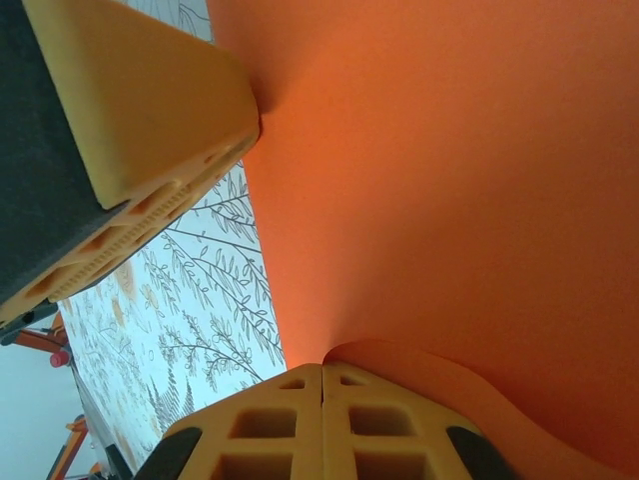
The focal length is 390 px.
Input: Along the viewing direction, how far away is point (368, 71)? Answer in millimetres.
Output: 65 millimetres.
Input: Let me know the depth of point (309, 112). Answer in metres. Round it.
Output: The camera is 0.08 metres from point (309, 112).
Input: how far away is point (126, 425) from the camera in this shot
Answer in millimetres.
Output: Roughly 352 millimetres.
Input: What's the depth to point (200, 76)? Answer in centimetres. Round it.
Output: I'd say 7 centimetres.
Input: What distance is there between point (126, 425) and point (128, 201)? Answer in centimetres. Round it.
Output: Just about 37 centimetres.
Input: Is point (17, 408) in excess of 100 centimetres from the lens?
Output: No.
